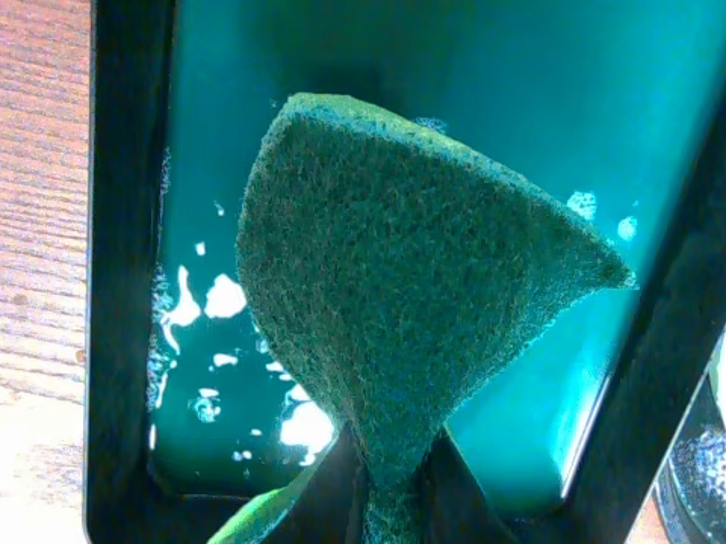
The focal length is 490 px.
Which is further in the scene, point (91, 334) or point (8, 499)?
point (8, 499)

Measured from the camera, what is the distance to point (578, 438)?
20.0 cm

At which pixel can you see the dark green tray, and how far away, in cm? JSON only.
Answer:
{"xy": [631, 105], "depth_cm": 15.9}

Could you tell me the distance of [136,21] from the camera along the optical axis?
0.126 m

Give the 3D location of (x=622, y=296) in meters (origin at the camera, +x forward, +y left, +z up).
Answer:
(0.182, -0.099, -0.010)

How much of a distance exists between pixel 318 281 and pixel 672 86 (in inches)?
5.80

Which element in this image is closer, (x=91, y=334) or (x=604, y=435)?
(x=91, y=334)

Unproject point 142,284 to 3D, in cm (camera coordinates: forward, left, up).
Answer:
(16.0, 7.0, -0.4)

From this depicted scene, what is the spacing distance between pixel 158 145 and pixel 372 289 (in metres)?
0.103

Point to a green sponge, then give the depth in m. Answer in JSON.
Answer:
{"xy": [404, 287], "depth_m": 0.079}

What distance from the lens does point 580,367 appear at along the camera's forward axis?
19.1 cm

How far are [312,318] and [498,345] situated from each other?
1.28 inches

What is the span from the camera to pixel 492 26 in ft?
0.492

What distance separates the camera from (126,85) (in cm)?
12.7

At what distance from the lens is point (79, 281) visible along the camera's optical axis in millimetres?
173

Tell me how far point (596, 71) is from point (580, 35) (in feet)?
0.042

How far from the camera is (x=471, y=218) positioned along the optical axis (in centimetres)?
7.9

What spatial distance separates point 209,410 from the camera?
186 mm

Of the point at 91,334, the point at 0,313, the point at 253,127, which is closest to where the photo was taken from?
the point at 91,334
